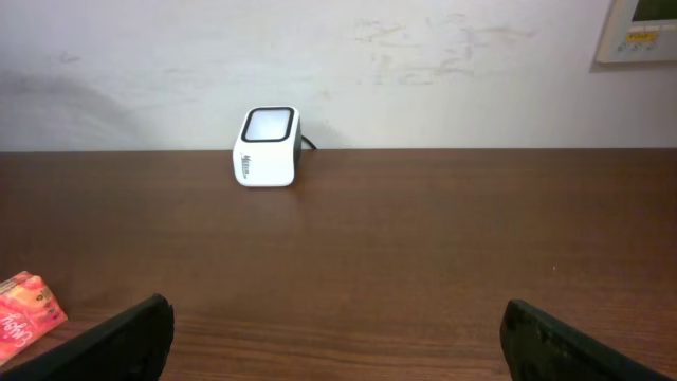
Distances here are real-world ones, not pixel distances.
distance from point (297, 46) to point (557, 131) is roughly forty-six centimetres
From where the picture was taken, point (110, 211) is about forty-eight centimetres away.
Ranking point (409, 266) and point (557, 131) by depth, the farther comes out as point (557, 131).
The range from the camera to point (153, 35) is fifty-seven centimetres.
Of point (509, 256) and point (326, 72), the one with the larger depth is point (326, 72).
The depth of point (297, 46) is fifty-six centimetres.
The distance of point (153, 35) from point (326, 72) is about twenty-nine centimetres.
